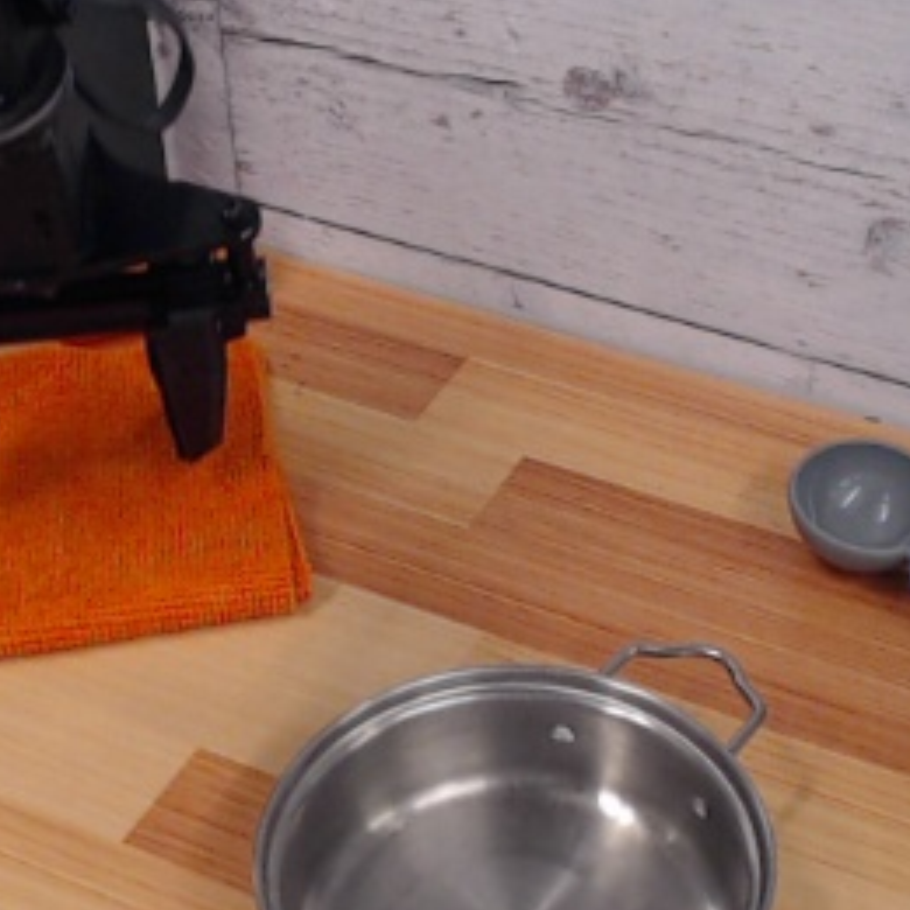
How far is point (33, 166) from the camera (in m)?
0.43
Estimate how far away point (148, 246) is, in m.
0.46
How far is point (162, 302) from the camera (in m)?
0.47
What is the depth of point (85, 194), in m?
0.47
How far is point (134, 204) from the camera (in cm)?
46.6
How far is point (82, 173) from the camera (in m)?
0.46
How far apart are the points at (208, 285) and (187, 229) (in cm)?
1.5
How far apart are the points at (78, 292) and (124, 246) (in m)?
0.02
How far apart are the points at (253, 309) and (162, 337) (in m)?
0.02
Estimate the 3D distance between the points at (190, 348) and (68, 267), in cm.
3.4
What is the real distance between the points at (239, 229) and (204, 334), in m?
0.03
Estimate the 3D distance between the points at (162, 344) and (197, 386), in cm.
1.6
